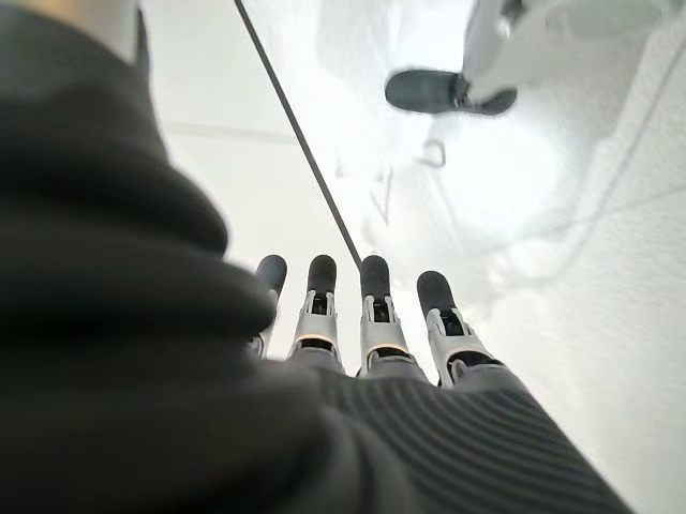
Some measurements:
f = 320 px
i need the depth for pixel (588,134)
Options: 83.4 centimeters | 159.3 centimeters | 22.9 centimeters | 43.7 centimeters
43.7 centimeters
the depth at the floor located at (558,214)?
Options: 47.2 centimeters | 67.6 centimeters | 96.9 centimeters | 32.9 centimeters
47.2 centimeters
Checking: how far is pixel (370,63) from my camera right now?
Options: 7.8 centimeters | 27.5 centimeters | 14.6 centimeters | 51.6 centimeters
51.6 centimeters
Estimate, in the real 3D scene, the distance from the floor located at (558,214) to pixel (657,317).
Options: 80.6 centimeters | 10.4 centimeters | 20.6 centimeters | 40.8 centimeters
20.6 centimeters
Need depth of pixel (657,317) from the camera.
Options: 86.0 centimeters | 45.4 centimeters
45.4 centimeters
